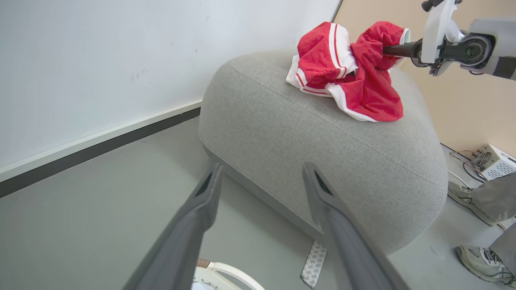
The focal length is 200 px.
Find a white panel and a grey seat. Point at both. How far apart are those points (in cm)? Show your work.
White panel: pixel (344, 49), depth ≈ 36.9 cm
Grey seat: pixel (306, 133), depth ≈ 37.4 cm
Gap across the image ≈ 17.7 cm
Depth gap = 37.4 − 36.9 = 0.5 cm
Straight-line distance = √(gap across the image² + depth gap²) = √(17.7² + 0.5²) = 17.7 cm
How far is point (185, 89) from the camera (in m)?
0.665
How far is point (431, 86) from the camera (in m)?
1.277
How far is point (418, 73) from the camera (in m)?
1.263
